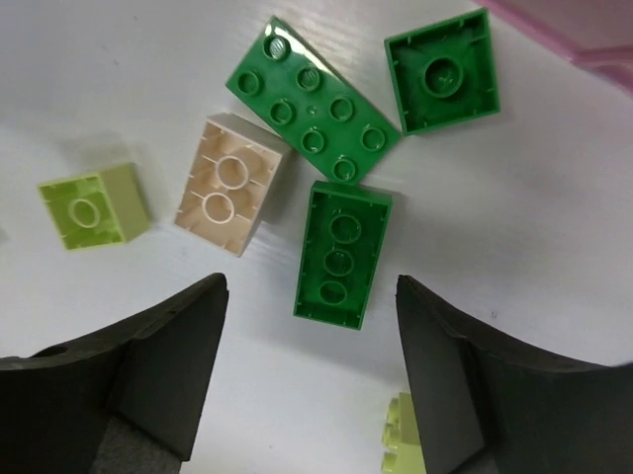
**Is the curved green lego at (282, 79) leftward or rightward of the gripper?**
Left.

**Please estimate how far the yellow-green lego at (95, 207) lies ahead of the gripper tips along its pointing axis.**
0.031 m.

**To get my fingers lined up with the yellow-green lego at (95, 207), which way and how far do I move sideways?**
Left: 0.091 m.

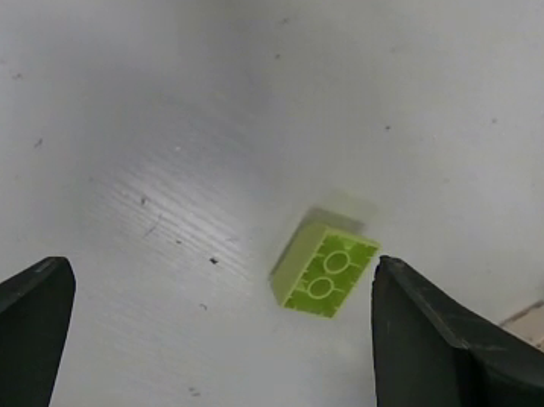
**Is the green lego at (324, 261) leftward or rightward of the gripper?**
Right.

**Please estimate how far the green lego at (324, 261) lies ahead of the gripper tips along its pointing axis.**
0.076 m.

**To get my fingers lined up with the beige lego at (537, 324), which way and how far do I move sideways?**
Right: 0.190 m.

